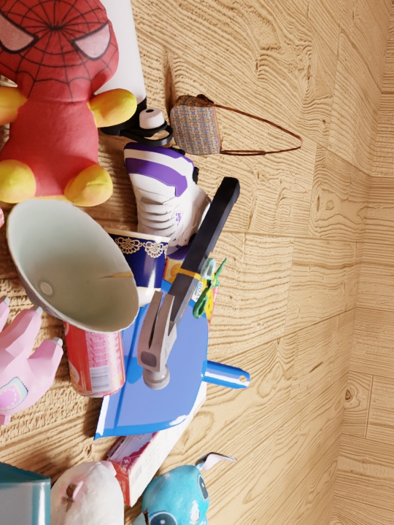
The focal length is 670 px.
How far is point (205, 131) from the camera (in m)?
0.924
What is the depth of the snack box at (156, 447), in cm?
102.5
